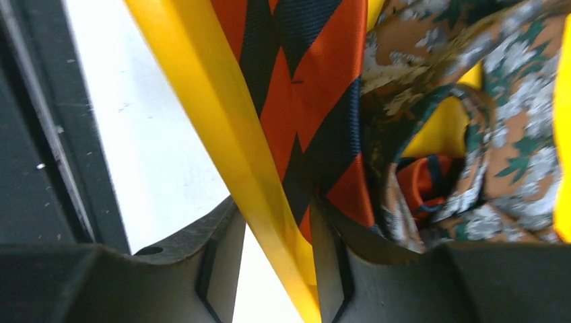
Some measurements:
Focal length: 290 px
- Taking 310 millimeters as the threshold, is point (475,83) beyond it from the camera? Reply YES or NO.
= NO.
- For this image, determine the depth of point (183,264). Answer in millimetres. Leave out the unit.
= 57
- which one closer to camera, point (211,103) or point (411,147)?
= point (211,103)
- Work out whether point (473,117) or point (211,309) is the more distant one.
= point (473,117)
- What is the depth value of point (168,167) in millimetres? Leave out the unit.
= 174
